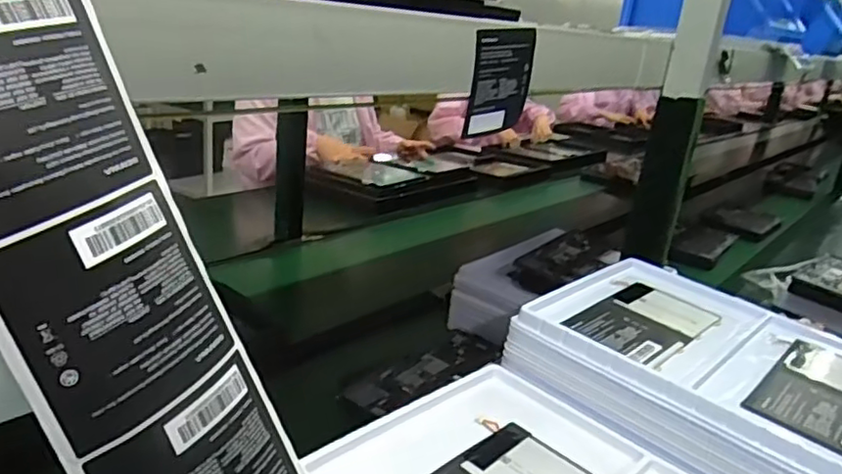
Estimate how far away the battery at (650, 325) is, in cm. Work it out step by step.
Opposite edges: (562, 324), (720, 317)
Real size ~ 15.3 cm
Apparent size = sqrt((720 - 562)**2 + (324 - 317)**2) = 158 px
Focal length ~ 640 px
Depth = focal length * real size / apparent size = 640 * 15.3 / 158 = 62.0 cm
